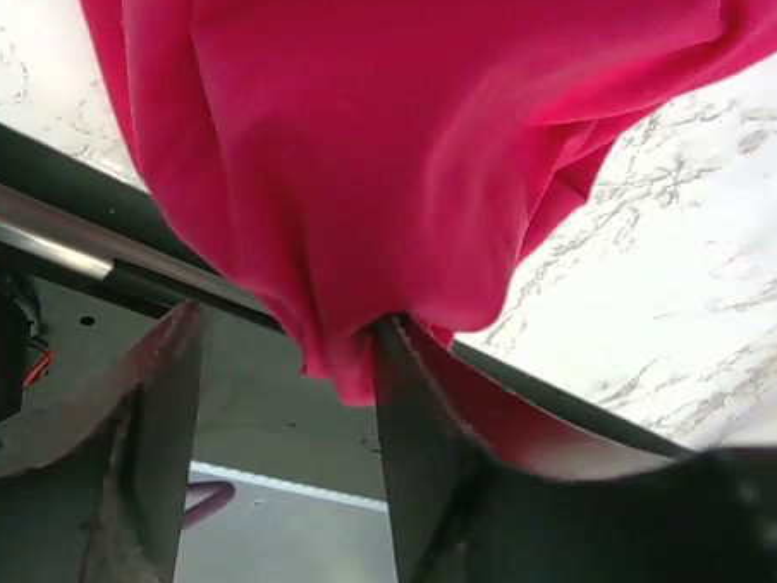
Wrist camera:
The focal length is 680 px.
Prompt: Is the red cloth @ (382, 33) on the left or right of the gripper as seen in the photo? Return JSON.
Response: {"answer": "right"}

